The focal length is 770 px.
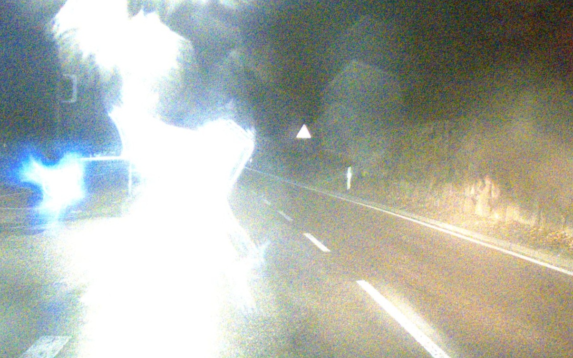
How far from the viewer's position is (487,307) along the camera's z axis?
8.15 meters

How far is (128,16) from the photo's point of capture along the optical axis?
26.0 meters

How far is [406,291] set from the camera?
9.03m

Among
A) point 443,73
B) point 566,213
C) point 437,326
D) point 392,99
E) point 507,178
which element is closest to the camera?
point 437,326

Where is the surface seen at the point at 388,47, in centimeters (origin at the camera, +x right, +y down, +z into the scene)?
(511, -628, 3851)

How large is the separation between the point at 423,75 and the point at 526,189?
83.7 feet

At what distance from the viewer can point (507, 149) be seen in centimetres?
1710

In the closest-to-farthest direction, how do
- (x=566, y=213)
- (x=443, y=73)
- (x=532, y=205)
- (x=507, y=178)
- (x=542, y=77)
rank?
(x=566, y=213), (x=532, y=205), (x=507, y=178), (x=542, y=77), (x=443, y=73)

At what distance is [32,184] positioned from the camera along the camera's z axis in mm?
18413

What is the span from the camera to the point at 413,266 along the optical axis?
11171mm

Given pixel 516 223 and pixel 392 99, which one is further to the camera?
pixel 392 99

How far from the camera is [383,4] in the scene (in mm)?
39354

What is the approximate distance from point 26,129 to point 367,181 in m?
16.0

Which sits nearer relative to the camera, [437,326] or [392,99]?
[437,326]

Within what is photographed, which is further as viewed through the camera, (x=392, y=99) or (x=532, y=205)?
(x=392, y=99)

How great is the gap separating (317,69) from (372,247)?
106 feet

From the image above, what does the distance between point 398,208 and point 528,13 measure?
8316 millimetres

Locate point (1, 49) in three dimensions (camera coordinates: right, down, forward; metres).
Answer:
(-6.81, -2.95, 18.08)

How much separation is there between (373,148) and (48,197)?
15265mm

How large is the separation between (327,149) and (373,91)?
177 inches

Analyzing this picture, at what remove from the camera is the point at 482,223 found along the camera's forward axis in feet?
53.7

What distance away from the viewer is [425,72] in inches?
1406

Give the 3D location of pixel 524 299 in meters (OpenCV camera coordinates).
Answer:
(2.64, 1.28, 8.63)
